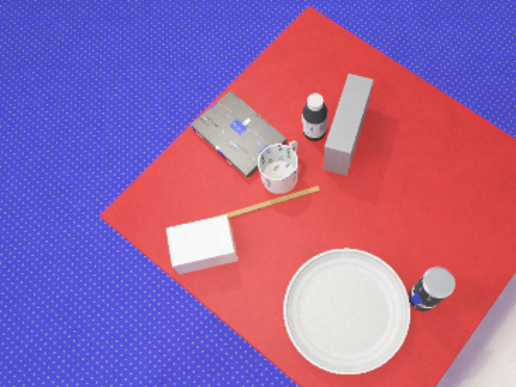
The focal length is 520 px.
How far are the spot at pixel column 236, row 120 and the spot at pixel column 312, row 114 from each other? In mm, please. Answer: 175
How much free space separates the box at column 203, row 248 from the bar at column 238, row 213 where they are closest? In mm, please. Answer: 9
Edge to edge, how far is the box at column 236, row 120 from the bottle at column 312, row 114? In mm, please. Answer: 40
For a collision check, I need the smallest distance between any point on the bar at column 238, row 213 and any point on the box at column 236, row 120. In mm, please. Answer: 60
